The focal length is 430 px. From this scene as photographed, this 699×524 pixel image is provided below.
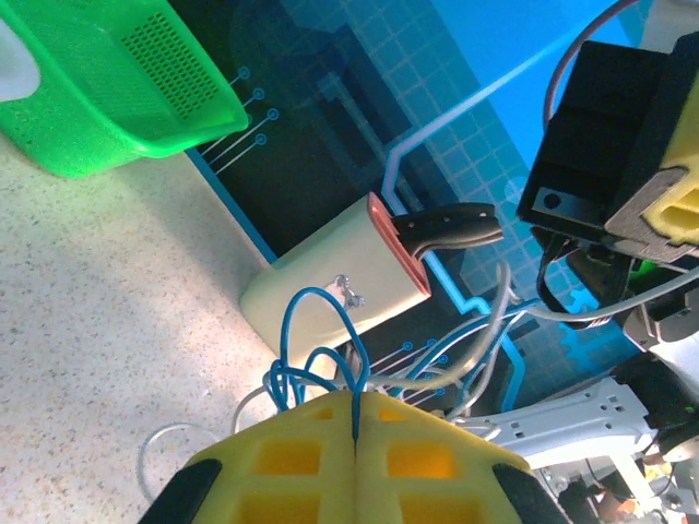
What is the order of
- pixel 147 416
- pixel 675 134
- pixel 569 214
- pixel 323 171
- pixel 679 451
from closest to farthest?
pixel 675 134
pixel 569 214
pixel 147 416
pixel 679 451
pixel 323 171

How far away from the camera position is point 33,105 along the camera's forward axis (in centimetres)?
32.3

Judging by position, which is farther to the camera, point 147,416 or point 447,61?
point 447,61

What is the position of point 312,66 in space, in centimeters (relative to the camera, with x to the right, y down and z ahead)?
(-5.4, -29.1, 63.0)

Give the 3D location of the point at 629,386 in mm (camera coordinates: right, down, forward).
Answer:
(292, 131, 438)

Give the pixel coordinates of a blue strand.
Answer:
(358, 384)

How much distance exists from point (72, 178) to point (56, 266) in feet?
0.363

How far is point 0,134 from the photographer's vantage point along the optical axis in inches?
13.85

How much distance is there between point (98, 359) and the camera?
1.043 ft

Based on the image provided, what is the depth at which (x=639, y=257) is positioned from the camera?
0.460 ft

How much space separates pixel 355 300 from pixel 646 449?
0.324 m

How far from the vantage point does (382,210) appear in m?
0.555

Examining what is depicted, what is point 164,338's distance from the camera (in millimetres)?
387

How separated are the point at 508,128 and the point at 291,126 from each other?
1.078 feet

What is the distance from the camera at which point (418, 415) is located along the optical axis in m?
0.079

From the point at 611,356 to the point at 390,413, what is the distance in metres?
0.795

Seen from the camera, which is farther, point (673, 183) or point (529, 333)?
point (529, 333)

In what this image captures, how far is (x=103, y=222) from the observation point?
15.77 inches
